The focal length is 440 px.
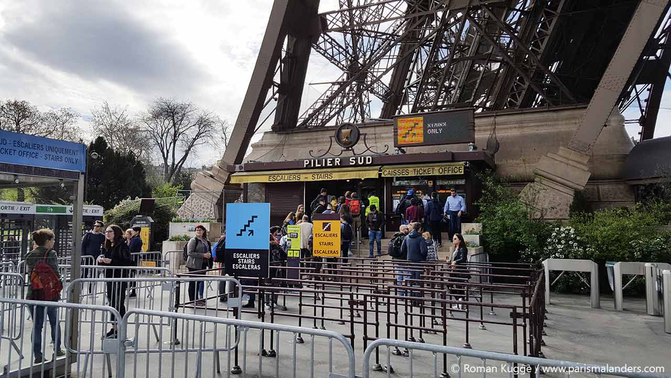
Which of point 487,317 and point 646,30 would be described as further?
point 646,30

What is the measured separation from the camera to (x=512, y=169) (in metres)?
21.4

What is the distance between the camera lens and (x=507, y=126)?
22281 millimetres

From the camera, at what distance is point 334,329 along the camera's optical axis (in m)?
7.93

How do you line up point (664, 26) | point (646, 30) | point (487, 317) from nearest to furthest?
point (487, 317), point (646, 30), point (664, 26)

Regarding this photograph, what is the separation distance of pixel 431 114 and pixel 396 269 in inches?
482

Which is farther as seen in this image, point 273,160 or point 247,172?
point 273,160

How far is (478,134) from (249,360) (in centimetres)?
1958

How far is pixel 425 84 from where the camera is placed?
28297 millimetres

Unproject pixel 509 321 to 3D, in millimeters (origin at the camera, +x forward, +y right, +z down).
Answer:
(8703, 3469, 2643)

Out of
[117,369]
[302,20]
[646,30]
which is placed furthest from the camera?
[302,20]

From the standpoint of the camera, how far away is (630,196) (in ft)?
63.9

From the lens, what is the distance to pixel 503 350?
661 cm

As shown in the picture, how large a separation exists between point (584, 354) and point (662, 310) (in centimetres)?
426

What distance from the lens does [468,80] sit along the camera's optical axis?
31625mm

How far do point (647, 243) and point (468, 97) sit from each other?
25157 mm

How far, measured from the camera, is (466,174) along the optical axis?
1802cm

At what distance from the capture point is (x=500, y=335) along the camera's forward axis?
7547 mm

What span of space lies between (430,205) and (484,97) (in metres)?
23.6

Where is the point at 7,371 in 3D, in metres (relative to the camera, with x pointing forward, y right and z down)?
(4.59, -3.46, 1.92)

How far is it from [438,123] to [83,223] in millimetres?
16525

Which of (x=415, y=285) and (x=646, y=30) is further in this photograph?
(x=646, y=30)

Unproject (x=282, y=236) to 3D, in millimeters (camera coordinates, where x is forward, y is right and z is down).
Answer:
(13750, -1678, 1496)
